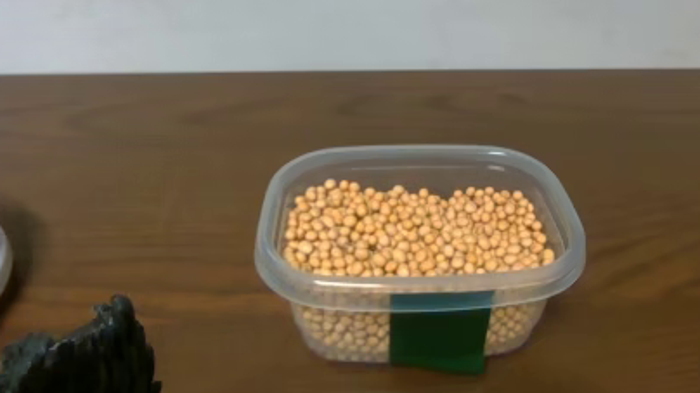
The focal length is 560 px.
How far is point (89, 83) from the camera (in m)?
0.59
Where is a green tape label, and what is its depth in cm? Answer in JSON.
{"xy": [439, 338], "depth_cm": 26.9}
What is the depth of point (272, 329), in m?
0.31
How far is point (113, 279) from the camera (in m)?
0.34
